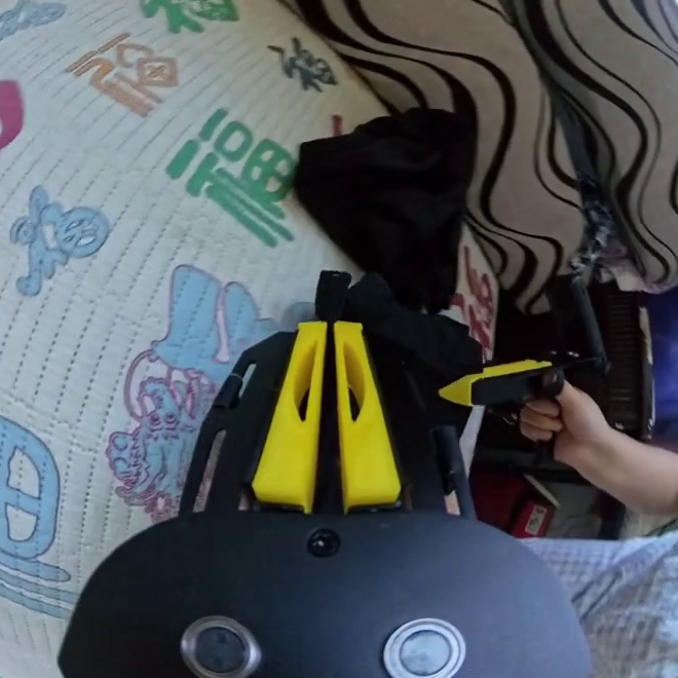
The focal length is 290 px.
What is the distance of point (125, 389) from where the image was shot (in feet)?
0.51

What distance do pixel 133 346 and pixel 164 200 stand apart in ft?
0.36

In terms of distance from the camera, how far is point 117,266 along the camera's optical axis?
15.4 centimetres

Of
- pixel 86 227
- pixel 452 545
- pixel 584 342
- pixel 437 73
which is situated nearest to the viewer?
pixel 452 545

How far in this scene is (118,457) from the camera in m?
0.15

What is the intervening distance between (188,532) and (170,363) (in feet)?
0.52

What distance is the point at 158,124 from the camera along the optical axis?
163mm

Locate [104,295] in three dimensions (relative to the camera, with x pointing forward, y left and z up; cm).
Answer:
(14.8, 15.3, 2.6)

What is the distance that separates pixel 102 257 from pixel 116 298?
0.098 feet

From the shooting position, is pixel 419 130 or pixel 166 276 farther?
pixel 419 130

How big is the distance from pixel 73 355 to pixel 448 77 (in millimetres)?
558

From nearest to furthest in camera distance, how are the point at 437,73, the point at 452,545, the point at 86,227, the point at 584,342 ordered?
the point at 452,545, the point at 86,227, the point at 584,342, the point at 437,73

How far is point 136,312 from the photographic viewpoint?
164mm

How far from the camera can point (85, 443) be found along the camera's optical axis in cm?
13.4

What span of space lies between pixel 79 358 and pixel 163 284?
77 millimetres

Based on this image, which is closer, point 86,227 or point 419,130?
point 86,227

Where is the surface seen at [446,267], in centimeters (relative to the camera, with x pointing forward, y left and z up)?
(32.2, -12.8, 8.3)

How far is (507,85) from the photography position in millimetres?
294

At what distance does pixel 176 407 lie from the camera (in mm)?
181

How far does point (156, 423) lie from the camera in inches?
6.68

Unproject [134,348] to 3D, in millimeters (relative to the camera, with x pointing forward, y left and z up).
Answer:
(162, 135, -9)

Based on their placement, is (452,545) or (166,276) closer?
(452,545)

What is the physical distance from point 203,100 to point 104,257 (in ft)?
0.56
